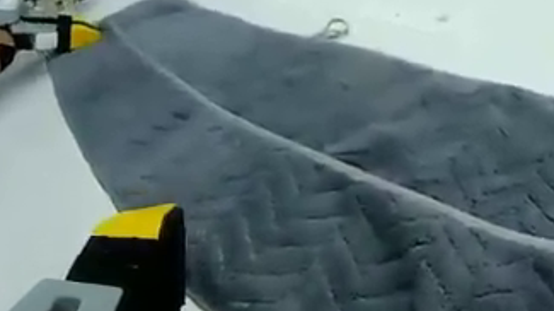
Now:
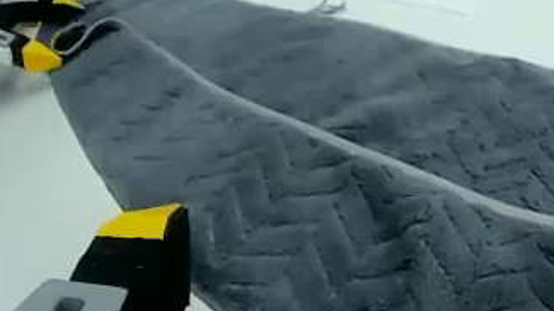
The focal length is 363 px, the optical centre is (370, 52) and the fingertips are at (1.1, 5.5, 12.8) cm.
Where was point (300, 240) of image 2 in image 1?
[307, 260]
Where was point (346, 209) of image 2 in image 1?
[351, 232]
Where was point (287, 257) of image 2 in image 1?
[294, 276]
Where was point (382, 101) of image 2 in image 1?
[386, 128]
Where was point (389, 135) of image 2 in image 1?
[392, 161]
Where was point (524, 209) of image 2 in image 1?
[521, 232]
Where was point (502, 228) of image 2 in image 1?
[499, 250]
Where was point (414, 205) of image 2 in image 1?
[416, 228]
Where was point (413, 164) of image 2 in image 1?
[415, 190]
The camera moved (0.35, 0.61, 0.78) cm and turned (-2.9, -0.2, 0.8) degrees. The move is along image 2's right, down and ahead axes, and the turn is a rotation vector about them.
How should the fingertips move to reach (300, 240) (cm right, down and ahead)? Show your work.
In image 1: (307, 260)
Lens distortion: noticeable, but triangulation still works here
Without the rotation = (307, 260) rotated by (2.9, 0.2, -0.8) degrees = (313, 237)
Parallax in x = 313 - 300 = 13 px
Pixels from centre = 313 - 370 = -57 px
Depth = (focal length * move right - pixels from centre * move ahead) / parallax = (363 * 0.35 - (-57) * 0.78) / 13 = (127.05 - (-44.46)) / 13 = 171.51 / 13 = 13.2 cm
Right of the camera ≈ -2.8 cm
Down from the camera ≈ 7.6 cm
Offset = (right, down, depth) - fingertips = (-2.8, 7.6, 13.2) - (1.1, 5.5, 12.8) = (-3.9, 2.1, 0.4) cm
Between the fingers? no
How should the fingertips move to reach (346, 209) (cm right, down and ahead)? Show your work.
In image 1: (351, 232)
Lens distortion: too large to triangulate
Depth by eye ≈ 15.5 cm
Right of the camera ≈ -1.1 cm
Down from the camera ≈ 7.2 cm
Offset = (right, down, depth) - fingertips = (-1.1, 7.2, 15.5) - (1.1, 5.5, 12.8) = (-2.2, 1.7, 2.7) cm
Between the fingers? no
